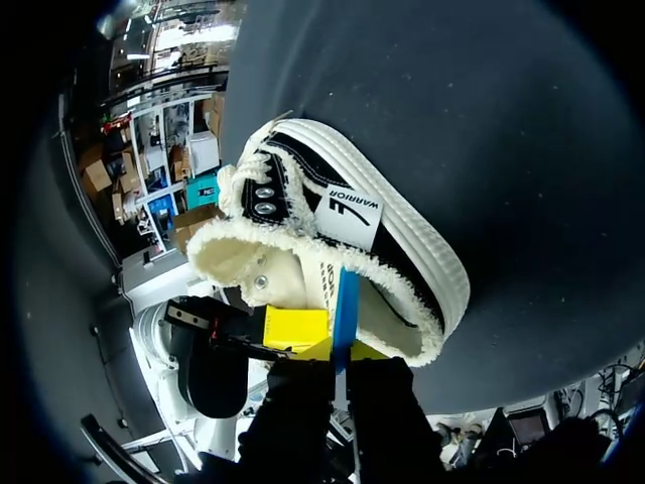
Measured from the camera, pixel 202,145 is 109.3 centimetres away.
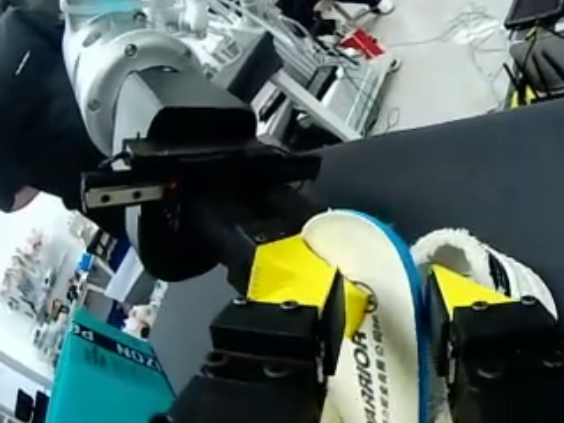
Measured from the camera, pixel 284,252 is 12.7 centimetres away.
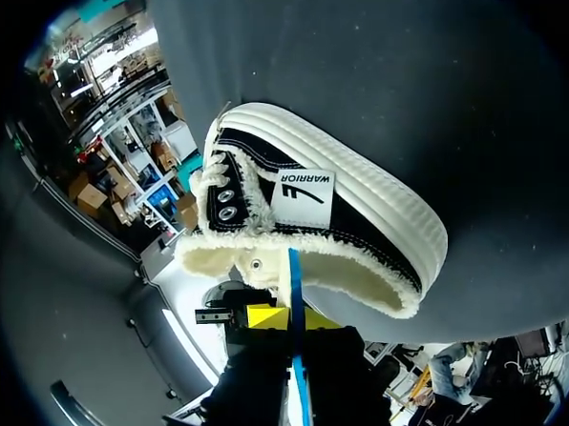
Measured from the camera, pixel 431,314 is 14.1 centimetres away.
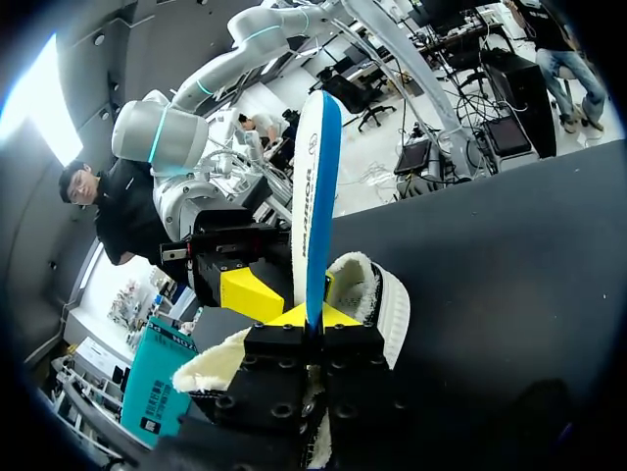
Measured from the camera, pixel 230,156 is 130.9 centimetres away.
